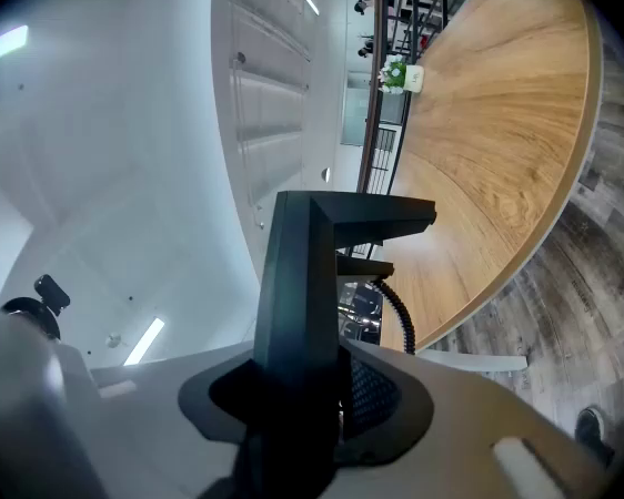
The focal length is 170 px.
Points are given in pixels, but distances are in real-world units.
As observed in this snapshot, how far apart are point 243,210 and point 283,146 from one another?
148.15 inches

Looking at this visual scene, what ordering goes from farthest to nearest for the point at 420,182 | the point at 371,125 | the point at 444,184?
the point at 371,125 → the point at 420,182 → the point at 444,184

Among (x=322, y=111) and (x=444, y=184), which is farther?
(x=322, y=111)

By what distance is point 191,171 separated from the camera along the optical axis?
1551mm

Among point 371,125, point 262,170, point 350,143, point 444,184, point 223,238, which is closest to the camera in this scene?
point 444,184

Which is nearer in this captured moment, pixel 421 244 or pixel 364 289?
pixel 421 244

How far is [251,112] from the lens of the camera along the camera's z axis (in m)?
2.969

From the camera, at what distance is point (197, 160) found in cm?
143.1

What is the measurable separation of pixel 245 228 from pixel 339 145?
5.404 m

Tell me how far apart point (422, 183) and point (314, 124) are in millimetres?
6164

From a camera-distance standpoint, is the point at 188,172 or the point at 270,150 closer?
the point at 188,172

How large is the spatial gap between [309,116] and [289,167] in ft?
6.644

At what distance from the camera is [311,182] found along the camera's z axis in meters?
6.554

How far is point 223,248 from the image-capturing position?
7.479 feet

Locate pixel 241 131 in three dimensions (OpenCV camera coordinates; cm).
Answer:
(-140.8, -244.1, 288.5)

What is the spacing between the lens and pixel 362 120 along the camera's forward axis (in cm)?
483.5

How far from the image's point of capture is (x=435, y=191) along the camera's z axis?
0.385 meters

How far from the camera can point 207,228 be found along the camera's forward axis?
6.970ft

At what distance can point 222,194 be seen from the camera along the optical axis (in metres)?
1.611

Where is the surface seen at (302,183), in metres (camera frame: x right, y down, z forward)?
(-0.359, -2.610, 6.377)

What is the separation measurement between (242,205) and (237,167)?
16.32 inches

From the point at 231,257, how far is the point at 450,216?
8.328 feet

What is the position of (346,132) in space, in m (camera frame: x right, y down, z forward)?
(1.269, -4.190, 5.309)
